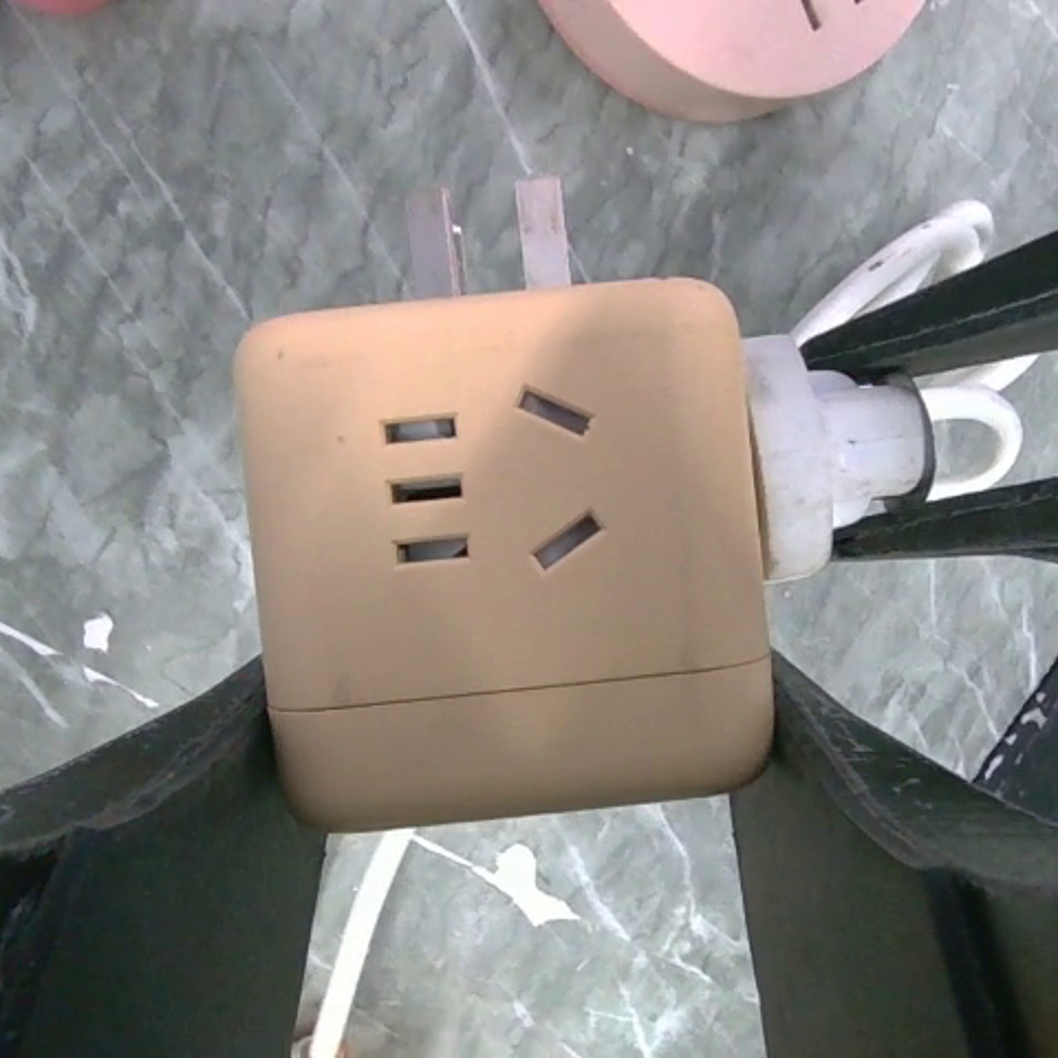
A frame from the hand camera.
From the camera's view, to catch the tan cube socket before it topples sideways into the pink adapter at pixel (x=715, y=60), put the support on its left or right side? right
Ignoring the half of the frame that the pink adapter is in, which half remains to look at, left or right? left
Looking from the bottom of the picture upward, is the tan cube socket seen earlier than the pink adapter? yes
